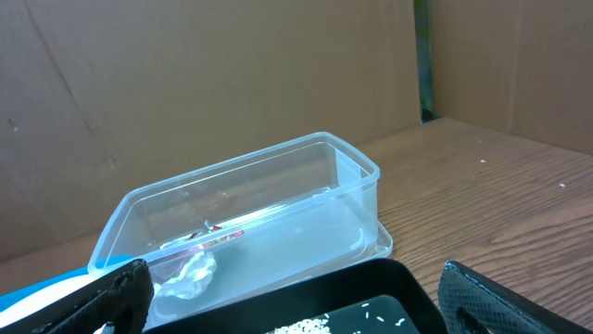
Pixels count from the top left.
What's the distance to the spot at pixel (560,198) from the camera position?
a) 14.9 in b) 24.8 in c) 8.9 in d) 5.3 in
a)

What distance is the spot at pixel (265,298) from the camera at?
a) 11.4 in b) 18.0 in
a)

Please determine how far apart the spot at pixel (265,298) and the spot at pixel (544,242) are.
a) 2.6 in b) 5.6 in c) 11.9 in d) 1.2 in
c)

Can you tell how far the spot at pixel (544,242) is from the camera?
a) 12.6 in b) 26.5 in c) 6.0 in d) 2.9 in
a)

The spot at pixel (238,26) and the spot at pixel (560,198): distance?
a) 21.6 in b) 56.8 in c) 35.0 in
a)

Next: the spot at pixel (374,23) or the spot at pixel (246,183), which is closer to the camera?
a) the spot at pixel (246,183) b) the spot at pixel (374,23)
a)

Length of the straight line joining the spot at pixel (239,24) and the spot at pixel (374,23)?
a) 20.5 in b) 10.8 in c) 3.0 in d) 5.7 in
b)

